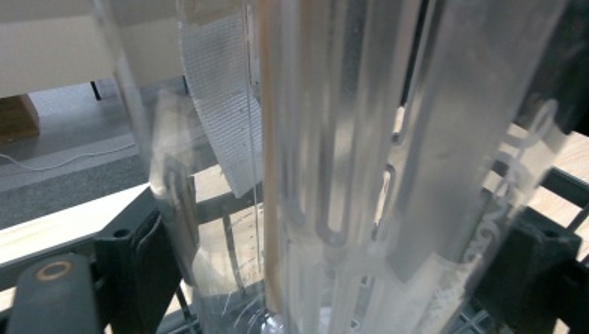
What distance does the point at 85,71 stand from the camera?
1262 millimetres

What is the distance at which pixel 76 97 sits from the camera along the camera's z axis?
1.840 meters

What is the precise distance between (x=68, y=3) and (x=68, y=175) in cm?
65.1

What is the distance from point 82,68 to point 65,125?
50.9 centimetres

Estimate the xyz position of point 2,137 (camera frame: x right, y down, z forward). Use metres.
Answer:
(-1.339, -0.134, 1.465)

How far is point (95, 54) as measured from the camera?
124.4 centimetres

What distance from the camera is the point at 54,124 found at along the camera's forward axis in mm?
1618

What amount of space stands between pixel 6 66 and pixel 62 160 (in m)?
0.416

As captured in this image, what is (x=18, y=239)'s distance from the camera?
0.787ft

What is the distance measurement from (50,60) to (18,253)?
1.268m

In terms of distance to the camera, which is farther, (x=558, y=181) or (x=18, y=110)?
(x=18, y=110)

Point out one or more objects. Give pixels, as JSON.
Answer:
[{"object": "container", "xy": [362, 167]}]

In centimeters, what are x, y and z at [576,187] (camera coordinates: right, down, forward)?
(11.1, 0.8, 12.9)

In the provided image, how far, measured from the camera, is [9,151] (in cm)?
143.0

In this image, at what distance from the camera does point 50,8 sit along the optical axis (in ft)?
3.578

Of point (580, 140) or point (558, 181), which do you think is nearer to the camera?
point (558, 181)

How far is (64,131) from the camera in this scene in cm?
156.4

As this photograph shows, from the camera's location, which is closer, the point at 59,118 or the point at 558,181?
the point at 558,181
